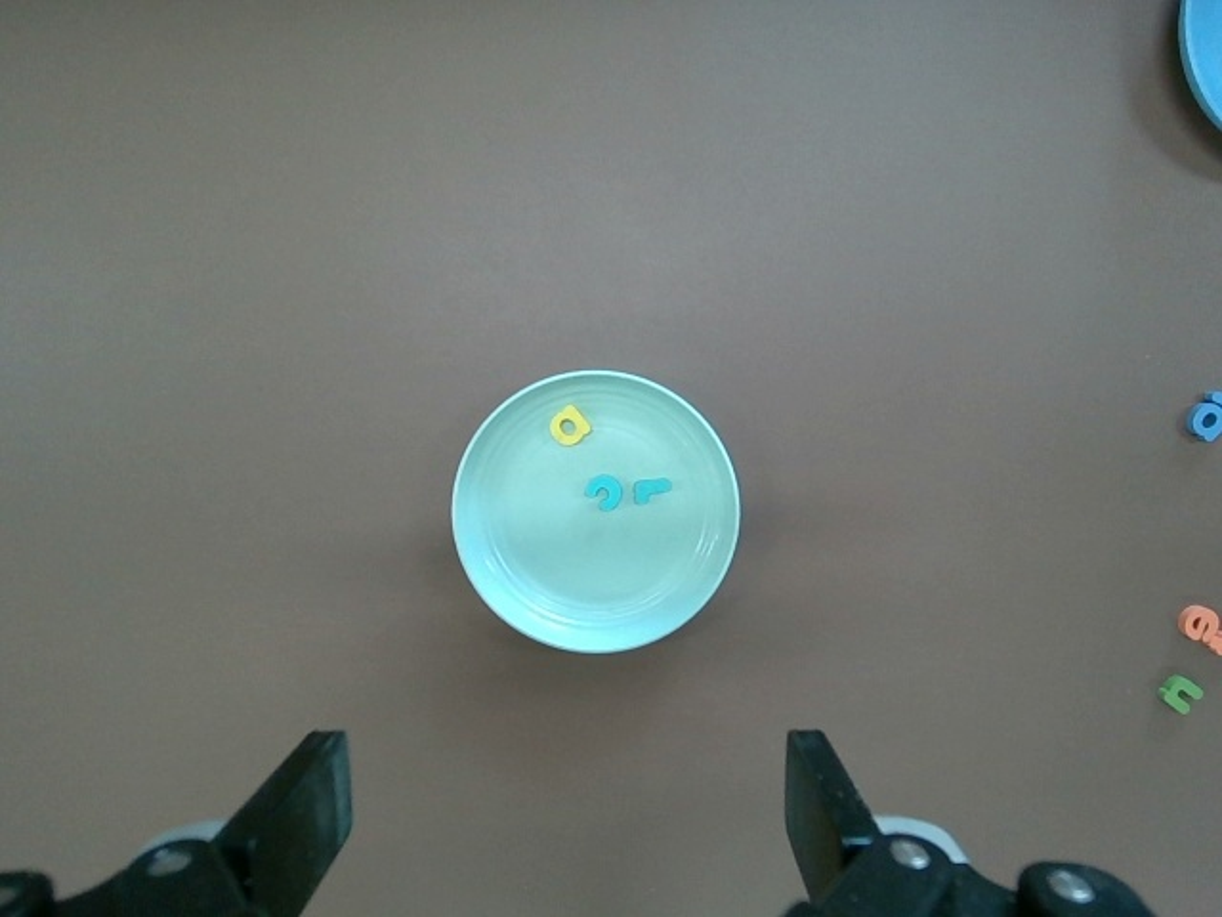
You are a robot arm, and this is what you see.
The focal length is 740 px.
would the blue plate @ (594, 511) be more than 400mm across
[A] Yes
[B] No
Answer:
B
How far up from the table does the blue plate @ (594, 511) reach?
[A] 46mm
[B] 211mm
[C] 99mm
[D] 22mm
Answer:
D
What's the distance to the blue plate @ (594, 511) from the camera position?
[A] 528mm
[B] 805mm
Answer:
A
